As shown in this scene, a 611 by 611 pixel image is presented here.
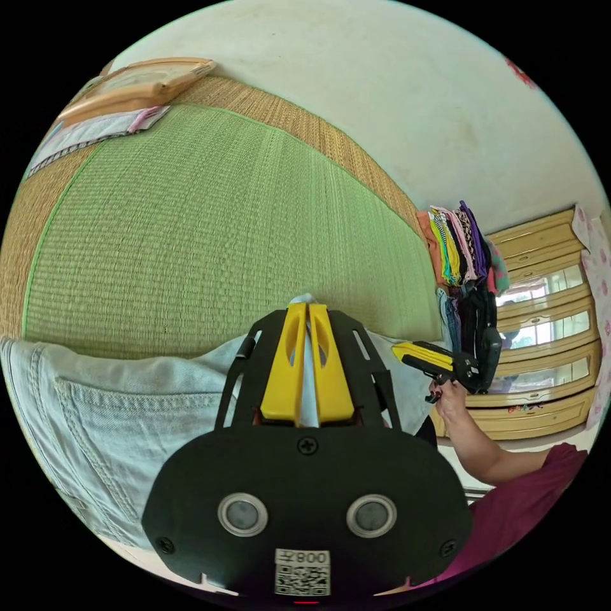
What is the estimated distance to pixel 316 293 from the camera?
436 mm

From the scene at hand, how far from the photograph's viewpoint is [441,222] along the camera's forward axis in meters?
1.086

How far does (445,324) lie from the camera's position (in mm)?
1065
